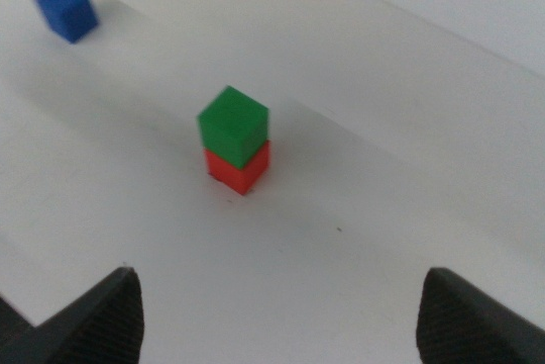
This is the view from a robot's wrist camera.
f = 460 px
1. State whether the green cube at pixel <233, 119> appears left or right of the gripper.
Left.
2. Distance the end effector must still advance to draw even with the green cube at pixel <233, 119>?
32.1 centimetres.
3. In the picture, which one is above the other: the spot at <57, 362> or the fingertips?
The fingertips.
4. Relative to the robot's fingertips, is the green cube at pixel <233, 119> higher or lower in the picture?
Higher.
